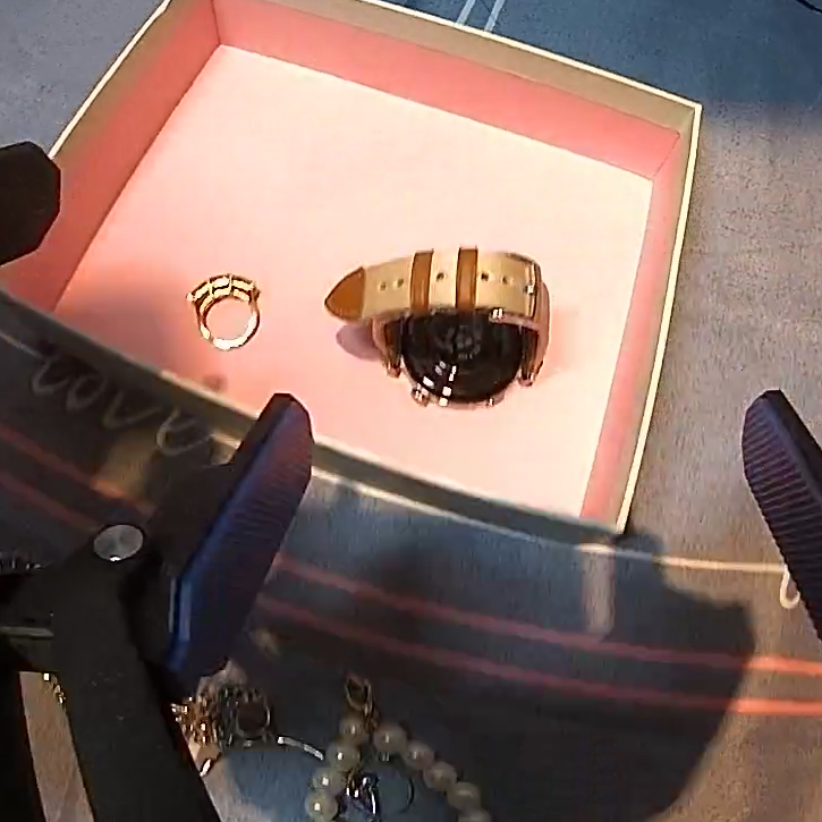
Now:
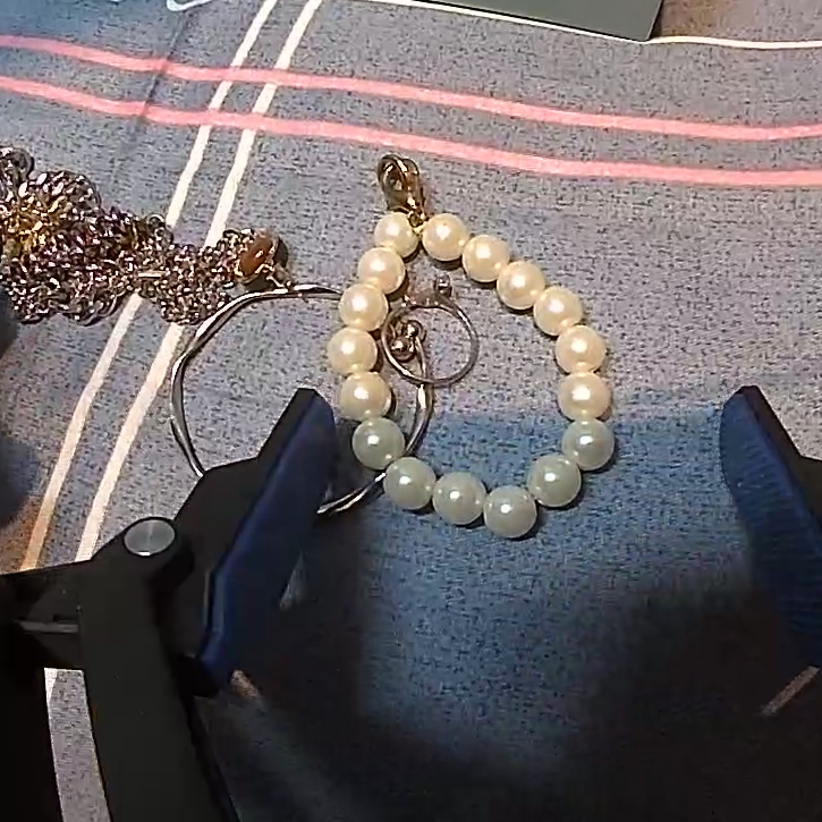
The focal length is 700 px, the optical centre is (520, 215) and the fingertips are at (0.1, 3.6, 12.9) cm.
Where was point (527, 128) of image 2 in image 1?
[469, 636]
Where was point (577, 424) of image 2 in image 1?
out of view
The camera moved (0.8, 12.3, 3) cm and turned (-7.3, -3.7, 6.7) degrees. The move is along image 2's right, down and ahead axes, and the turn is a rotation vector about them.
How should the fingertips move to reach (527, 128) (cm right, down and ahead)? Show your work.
Same point in image 1: (469, 636)
Lens distortion: too large to triangulate
Depth ≈ 16.6 cm
Right of the camera = (x − centre x) × depth / focal length = (527 − 520) × 16.6 / 700 = 0.2 cm
Down from the camera = (y − centre y) × depth / focal length = (128 − 215) × 16.6 / 700 = -2.1 cm
Offset = (right, down, depth) − fingertips = (0.2, -2.1, 16.6) − (0.1, 3.6, 12.9) = (0.1, -5.7, 3.7) cm
Is that point where the fingertips would close? no
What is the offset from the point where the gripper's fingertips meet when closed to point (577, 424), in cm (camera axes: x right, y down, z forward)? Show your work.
Same point in image 1: out of view, so can't triangulate
Depth ≈ 13.0 cm
Right of the camera = (x − centre x) × depth / focal length = (577 − 520) × 13.0 / 700 = 1.1 cm
Down from the camera = (y − centre y) × depth / focal length = (424 − 215) × 13.0 / 700 = 3.9 cm
Offset = (right, down, depth) − fingertips = (1.1, 3.9, 13.0) − (0.1, 3.6, 12.9) = (1.0, 0.3, 0.1) cm
Is that point where the fingertips would close? yes
